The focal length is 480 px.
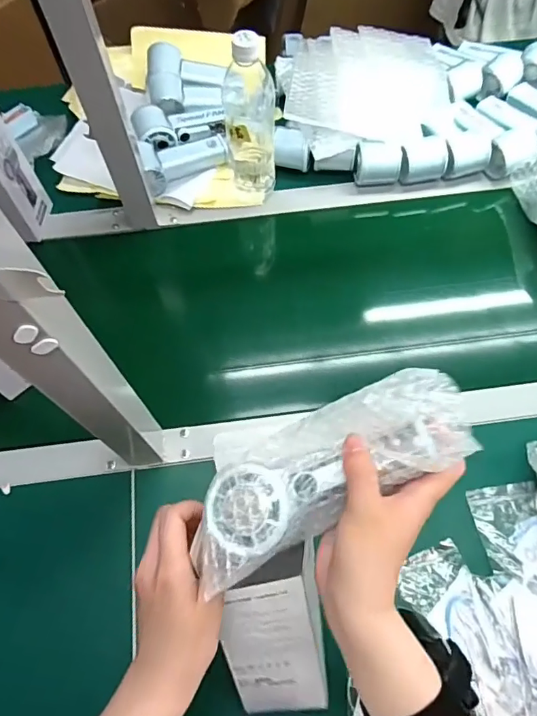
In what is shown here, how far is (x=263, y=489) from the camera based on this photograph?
1.024 ft

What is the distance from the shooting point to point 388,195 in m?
0.721

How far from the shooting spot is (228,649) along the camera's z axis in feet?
1.232

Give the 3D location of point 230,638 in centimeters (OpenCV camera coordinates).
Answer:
(-2.9, 21.5, 36.9)

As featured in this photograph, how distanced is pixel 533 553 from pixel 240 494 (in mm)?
360

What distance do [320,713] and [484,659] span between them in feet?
0.525

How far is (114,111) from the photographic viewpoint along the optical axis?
520 mm

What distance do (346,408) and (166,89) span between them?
0.638 m

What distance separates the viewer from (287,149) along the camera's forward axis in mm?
695

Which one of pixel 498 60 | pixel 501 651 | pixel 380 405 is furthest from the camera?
pixel 498 60

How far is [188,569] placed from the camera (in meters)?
0.318

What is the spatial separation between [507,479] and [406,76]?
0.590 meters

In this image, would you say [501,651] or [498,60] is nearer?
[501,651]

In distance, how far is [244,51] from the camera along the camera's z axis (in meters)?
0.526

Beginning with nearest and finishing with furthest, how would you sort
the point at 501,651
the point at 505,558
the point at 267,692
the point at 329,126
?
the point at 267,692 < the point at 501,651 < the point at 505,558 < the point at 329,126

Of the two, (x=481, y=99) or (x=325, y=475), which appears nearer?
(x=325, y=475)

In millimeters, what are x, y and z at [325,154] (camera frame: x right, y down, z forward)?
(79, -284, 672)

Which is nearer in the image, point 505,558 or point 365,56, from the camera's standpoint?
point 505,558

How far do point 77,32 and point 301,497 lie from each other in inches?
17.96

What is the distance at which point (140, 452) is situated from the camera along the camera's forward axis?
541 millimetres

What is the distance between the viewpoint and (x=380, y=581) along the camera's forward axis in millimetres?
281

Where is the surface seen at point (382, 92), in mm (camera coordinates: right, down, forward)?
(166, -387, 702)

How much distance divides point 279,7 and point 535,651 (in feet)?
4.229
